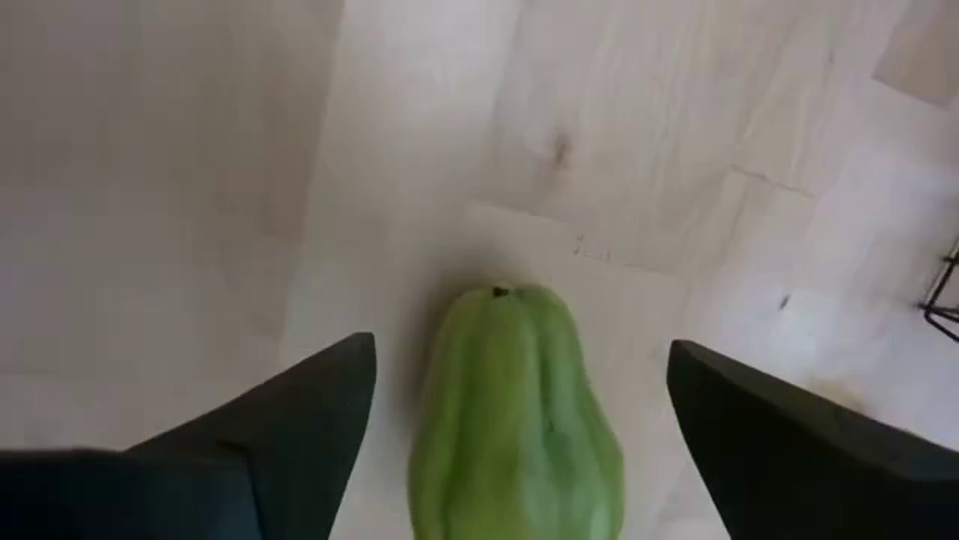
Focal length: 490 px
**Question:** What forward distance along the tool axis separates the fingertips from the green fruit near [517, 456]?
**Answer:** Roughly 0.8 centimetres.

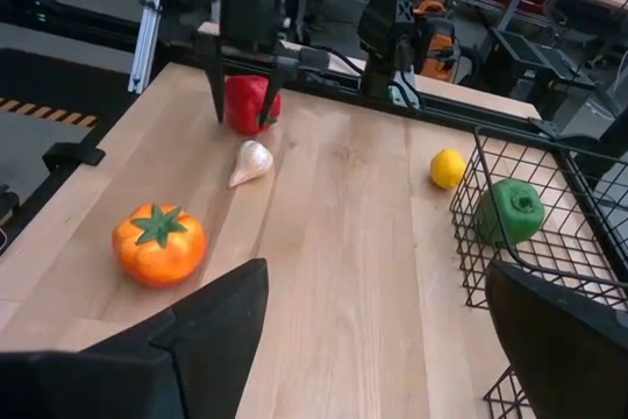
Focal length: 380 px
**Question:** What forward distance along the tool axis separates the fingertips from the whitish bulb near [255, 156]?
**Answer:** Roughly 36.7 centimetres.

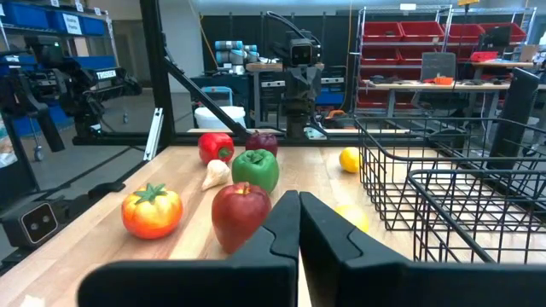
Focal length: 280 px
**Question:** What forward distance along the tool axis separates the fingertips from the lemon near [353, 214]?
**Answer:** Roughly 20.9 centimetres.

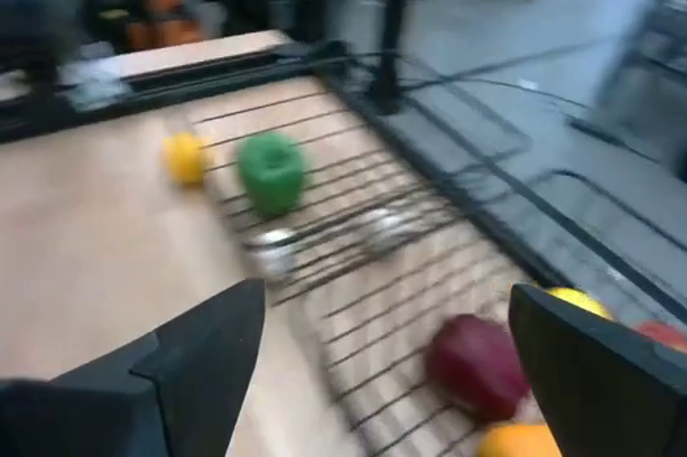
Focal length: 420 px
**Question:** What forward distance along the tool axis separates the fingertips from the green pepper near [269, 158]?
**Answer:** Roughly 32.7 centimetres.

